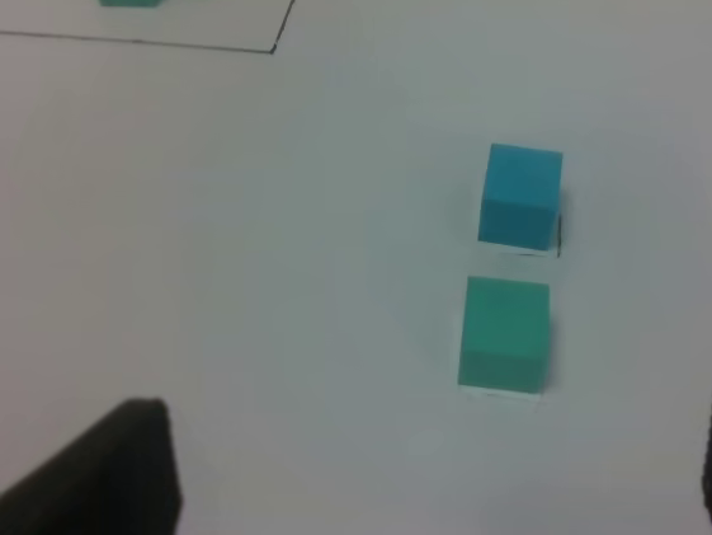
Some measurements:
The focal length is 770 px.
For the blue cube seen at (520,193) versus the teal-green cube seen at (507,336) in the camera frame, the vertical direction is up.
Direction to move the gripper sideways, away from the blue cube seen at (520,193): left.
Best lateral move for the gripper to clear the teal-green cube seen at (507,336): left.
